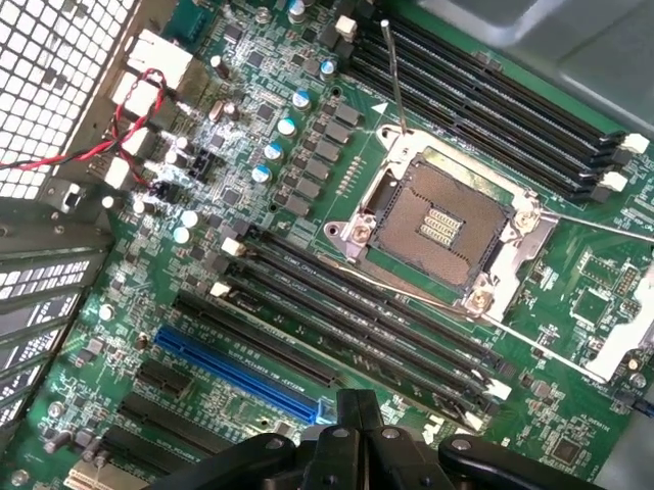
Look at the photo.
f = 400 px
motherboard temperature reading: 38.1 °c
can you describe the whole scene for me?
a green circuit board sits at an angle in a metal case, with an empty processor socket and long black memory slots on both sides of it. there's a blue slot among the darker ones lower down, and a twisted red and black wire near the mesh panel at the upper left. black gripper fingers poke in from the bottom.

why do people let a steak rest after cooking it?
resting helps the meat hold on to its juices when you cut it.

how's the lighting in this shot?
it's bright enough to see the board well, with some glare on the shiny metal parts.

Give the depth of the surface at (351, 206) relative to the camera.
0.207 metres

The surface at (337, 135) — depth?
0.198 metres

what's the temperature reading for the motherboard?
the motherboard's temperature reading is 38.1 °c.

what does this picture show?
it shows a green computer motherboard inside a metal case, with a black gripper at the bottom edge.

